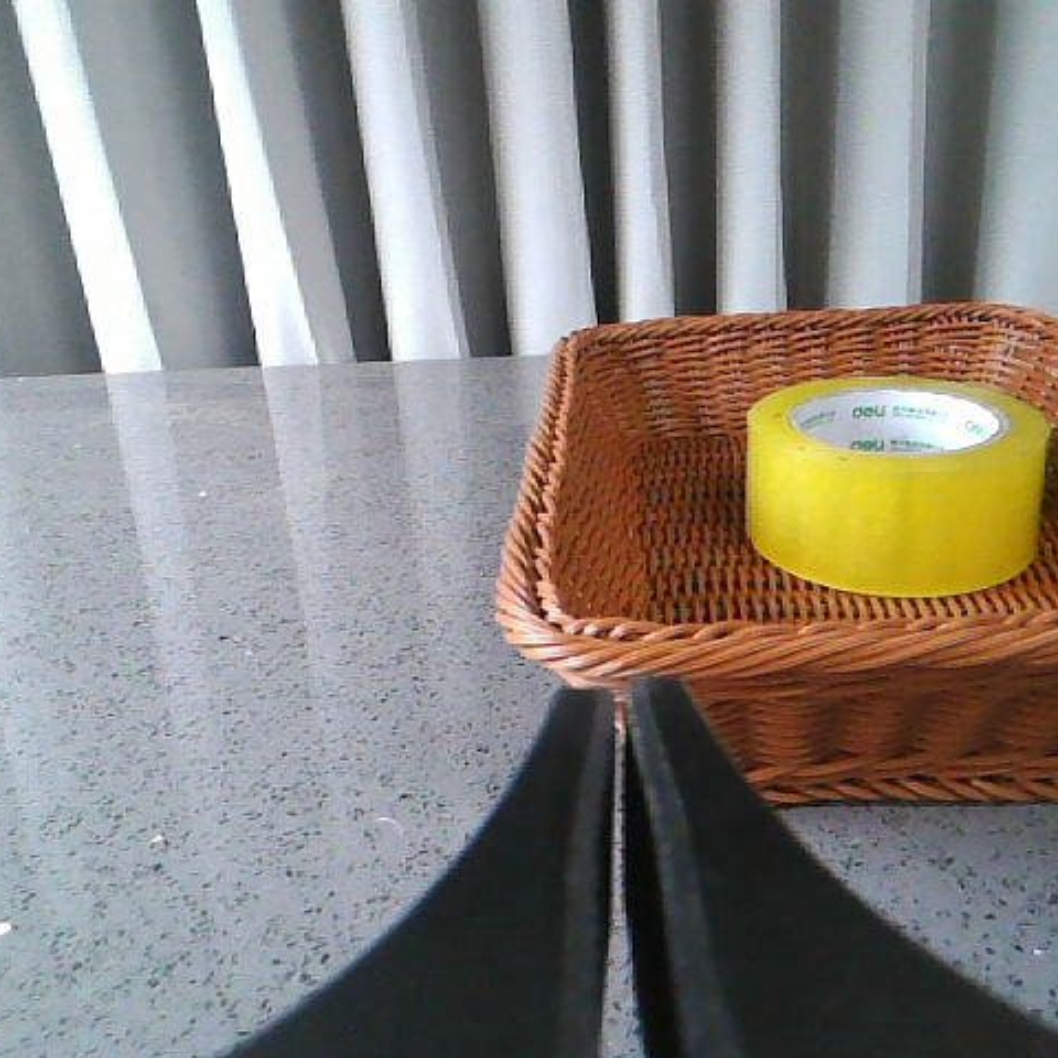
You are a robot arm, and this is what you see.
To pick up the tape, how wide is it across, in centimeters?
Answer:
10.8
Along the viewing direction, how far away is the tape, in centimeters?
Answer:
37.1
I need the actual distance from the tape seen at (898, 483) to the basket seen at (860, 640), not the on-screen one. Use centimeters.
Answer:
13.0
